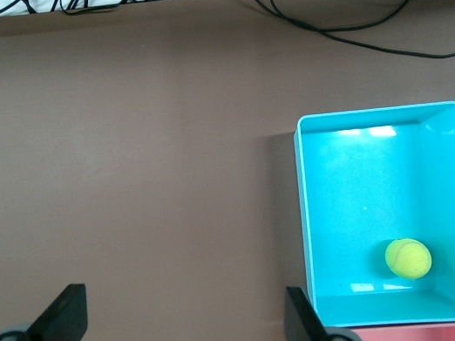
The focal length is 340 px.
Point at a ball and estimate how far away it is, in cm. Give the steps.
Position in the image: (408, 258)
Endpoints: (408, 238), (408, 279)
Apparent size = 279 − 238 = 41 px
Actual size ≈ 6.5 cm
Distance from the camera = focal length × actual size / apparent size = 340 × 6.5 / 41 = 53.9 cm
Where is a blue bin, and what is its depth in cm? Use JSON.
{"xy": [306, 221], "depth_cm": 50.6}
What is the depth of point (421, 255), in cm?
52.7
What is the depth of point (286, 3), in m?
0.612
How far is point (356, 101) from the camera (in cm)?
59.5
